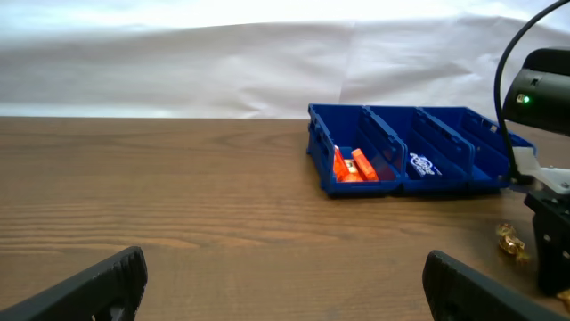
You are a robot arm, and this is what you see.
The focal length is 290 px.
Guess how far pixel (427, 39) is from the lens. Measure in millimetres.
approximately 570 mm
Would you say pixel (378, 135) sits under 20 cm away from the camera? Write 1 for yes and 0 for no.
0
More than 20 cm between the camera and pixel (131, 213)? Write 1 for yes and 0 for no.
1
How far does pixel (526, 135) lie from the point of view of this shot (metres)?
approximately 0.634 m
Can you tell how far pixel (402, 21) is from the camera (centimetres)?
approximately 54.5 cm
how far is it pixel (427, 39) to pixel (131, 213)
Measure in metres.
approximately 0.607 m
